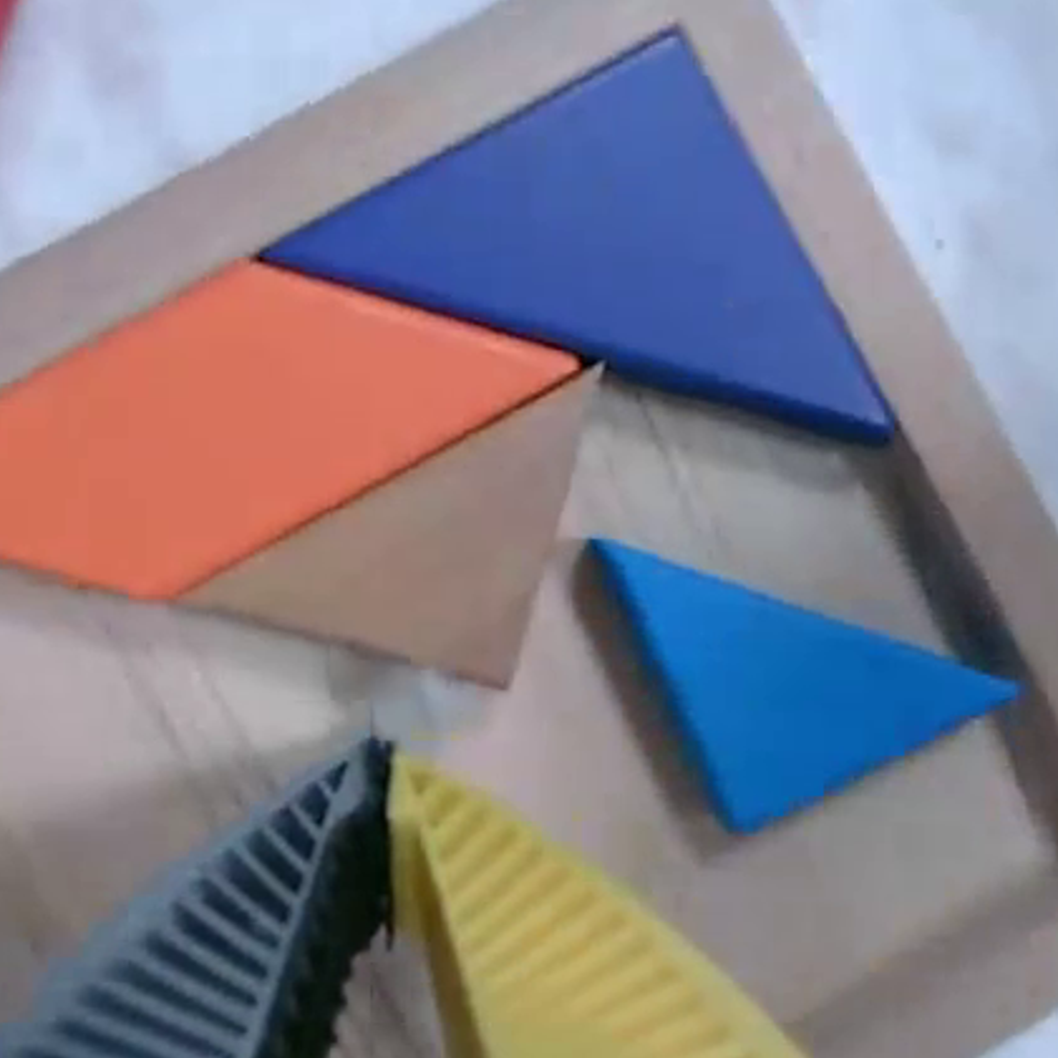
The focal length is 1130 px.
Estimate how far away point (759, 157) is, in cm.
11.9
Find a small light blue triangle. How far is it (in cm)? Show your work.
Pixel: (779, 683)
Opposite edges: (728, 827), (805, 609)
Size in pixels = sqrt((805 - 728)^2 + (827 - 609)^2) = 231 px
True size: about 2.4 cm
Distance = focal length * true size / size in pixels = 1130 * 2.4 / 231 = 11.7 cm
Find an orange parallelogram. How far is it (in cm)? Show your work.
Pixel: (185, 426)
Opposite edges: (133, 323), (256, 551)
Size in pixels = sqrt((256 - 133)^2 + (551 - 323)^2) = 259 px
True size: about 2.6 cm
Distance = focal length * true size / size in pixels = 1130 * 2.6 / 259 = 11.3 cm
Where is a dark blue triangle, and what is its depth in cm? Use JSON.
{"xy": [613, 212], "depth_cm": 11.7}
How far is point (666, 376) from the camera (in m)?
0.119
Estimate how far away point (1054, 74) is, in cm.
13.0
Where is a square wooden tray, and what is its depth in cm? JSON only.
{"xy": [149, 255], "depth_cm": 11.5}
